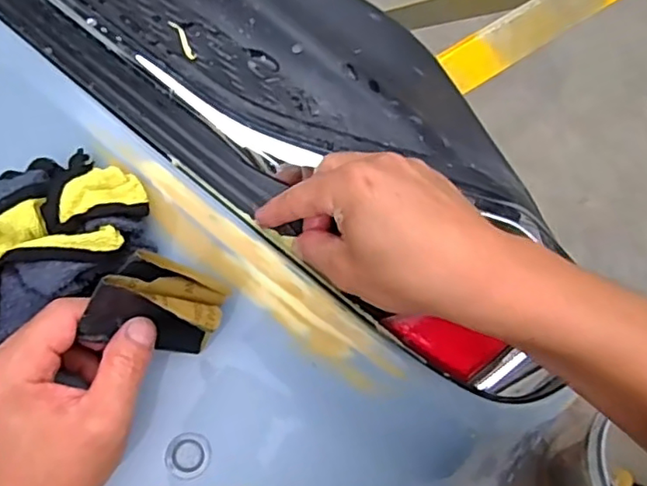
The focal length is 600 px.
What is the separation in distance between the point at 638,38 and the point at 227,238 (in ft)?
6.05

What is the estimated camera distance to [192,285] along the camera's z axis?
30.8 cm

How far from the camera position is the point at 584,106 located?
176.5 cm

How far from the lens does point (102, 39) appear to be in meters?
0.37

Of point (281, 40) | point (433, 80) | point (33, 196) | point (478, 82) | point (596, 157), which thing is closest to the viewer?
point (33, 196)

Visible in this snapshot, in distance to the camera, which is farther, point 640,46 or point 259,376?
point 640,46

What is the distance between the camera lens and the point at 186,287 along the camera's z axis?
306 millimetres

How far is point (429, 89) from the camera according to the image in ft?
1.56

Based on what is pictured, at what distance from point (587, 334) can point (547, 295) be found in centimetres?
2.3

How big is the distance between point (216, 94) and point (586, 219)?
1411mm

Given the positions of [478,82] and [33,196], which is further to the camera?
[478,82]

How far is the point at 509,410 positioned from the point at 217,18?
324 mm

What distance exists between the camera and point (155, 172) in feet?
1.15

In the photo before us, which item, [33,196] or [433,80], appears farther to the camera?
[433,80]

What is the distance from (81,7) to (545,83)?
1.63 meters

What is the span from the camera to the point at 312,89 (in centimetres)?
39.2

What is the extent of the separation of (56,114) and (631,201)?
4.945 ft

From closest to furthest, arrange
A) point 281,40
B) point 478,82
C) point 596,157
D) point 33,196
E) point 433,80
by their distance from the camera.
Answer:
point 33,196 < point 281,40 < point 433,80 < point 478,82 < point 596,157

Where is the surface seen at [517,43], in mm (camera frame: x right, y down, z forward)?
(179, -184, 573)

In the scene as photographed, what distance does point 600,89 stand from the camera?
1.79 metres

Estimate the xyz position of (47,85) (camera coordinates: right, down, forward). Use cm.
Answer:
(-16.9, -9.6, 36.3)

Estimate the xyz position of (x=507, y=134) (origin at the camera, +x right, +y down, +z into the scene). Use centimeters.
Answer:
(53.9, -31.9, 181.0)

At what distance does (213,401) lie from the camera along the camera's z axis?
1.137 feet
